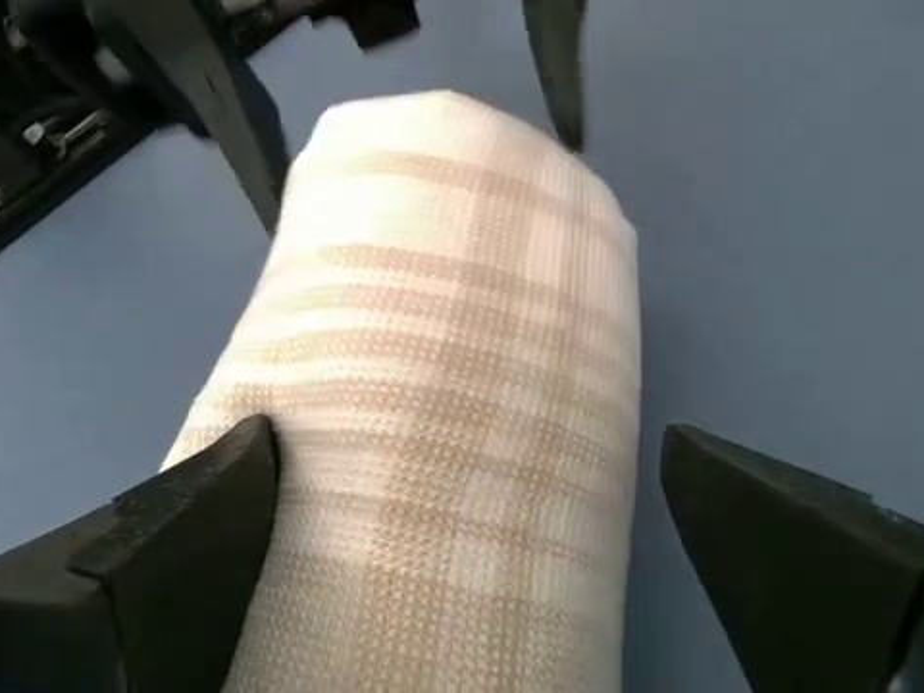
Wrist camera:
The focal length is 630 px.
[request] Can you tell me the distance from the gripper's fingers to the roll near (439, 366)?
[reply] 21 millimetres
